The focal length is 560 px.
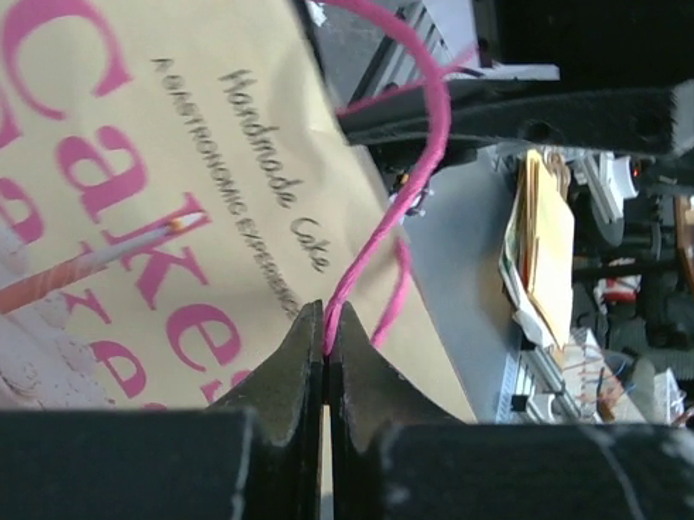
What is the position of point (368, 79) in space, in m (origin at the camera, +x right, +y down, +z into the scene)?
(0.027, -0.228, 0.695)

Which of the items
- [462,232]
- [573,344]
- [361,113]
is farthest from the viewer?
[573,344]

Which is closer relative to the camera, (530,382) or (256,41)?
(256,41)

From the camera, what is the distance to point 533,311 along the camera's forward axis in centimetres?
89.6

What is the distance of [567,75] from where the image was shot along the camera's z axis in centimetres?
19.0

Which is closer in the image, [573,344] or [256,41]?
[256,41]

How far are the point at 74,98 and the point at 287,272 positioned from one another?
7.5 centimetres

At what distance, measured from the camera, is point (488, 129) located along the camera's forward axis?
186 millimetres

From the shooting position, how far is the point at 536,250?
3.021ft

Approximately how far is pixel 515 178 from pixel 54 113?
978 mm

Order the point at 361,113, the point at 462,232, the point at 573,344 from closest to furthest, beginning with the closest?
1. the point at 361,113
2. the point at 462,232
3. the point at 573,344

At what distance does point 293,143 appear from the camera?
0.502ft

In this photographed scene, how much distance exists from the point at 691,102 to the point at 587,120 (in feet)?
0.09

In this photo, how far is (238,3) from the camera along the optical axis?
0.14m

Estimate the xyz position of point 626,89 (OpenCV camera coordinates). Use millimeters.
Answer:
(83, -50, 163)

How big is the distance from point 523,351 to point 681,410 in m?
1.78

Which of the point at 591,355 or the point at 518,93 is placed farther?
the point at 591,355

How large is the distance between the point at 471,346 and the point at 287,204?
69.9cm

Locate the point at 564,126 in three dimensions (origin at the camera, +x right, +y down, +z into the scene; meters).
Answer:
(0.070, -0.043, 0.178)

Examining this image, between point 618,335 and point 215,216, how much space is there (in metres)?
4.79

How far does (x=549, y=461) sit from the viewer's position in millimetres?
32

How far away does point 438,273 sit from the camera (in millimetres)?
768

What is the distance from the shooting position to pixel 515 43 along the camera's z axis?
0.21 metres
